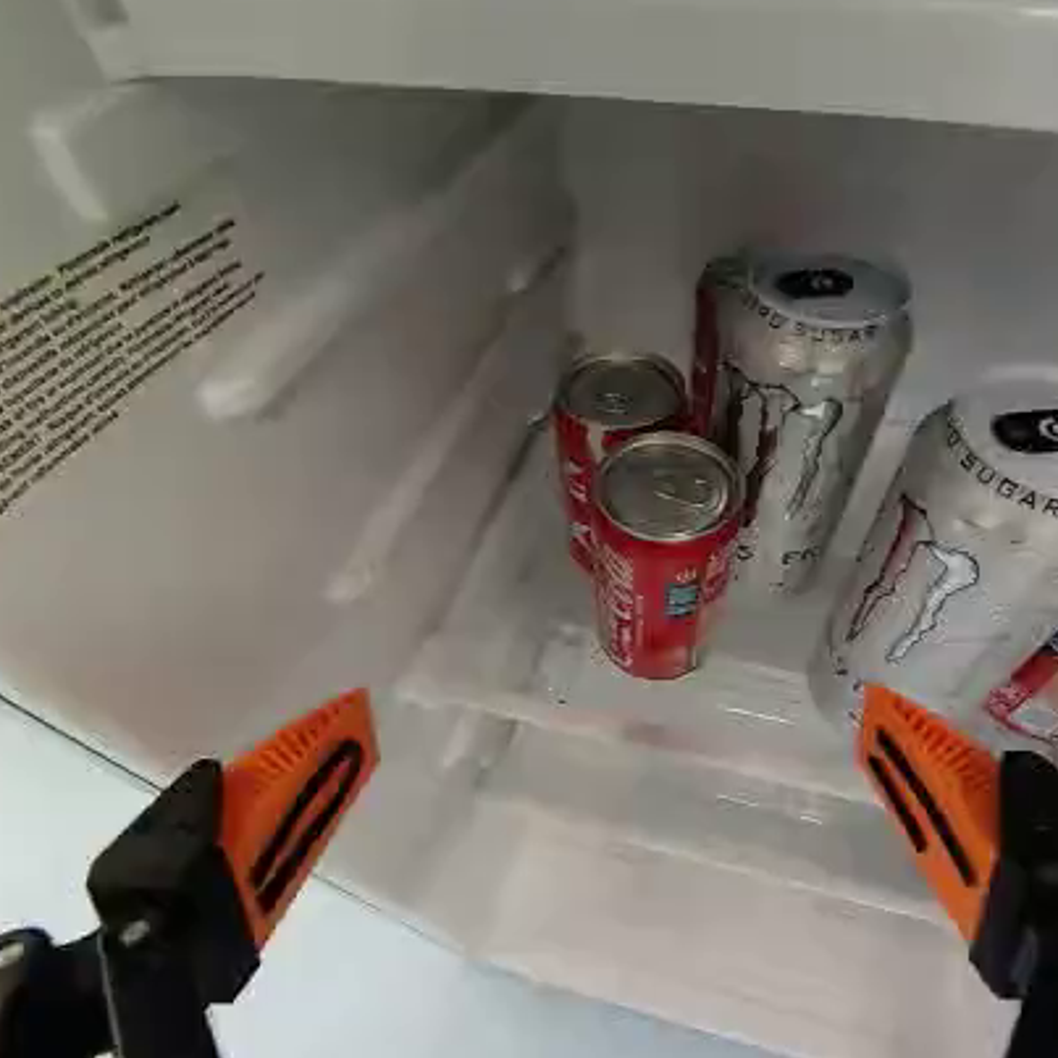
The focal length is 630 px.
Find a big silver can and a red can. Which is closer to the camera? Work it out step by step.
Big silver can: at (1030, 481), depth ≈ 15.6 cm
Red can: at (670, 494), depth ≈ 22.4 cm
Comparison: 15.6 < 22.4
Closer to the camera: big silver can
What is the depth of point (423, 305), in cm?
25.0
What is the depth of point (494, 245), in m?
0.298
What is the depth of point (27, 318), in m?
0.118
